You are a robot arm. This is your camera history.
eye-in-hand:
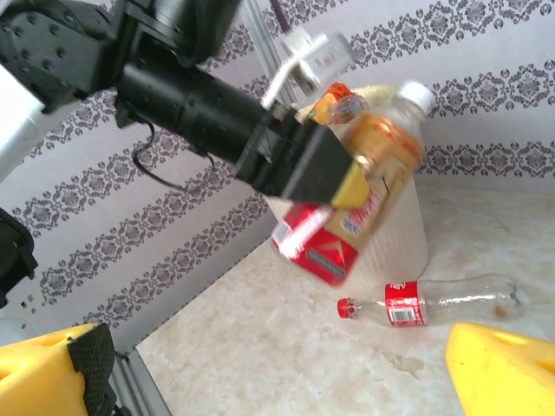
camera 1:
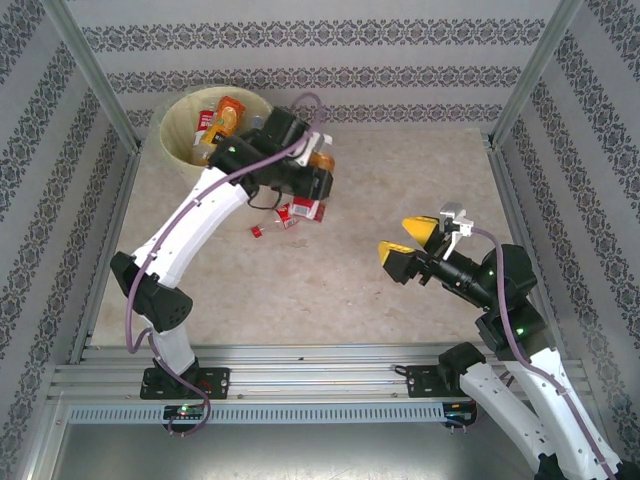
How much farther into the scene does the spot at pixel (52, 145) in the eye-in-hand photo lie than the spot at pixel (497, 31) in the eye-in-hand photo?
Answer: 145 mm
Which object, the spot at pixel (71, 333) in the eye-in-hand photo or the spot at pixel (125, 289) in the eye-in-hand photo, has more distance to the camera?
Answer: the spot at pixel (125, 289) in the eye-in-hand photo
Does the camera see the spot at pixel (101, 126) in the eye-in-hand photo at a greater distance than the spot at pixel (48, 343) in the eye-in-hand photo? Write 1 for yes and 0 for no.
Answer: 1
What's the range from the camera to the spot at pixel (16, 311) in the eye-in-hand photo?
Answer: 350 mm
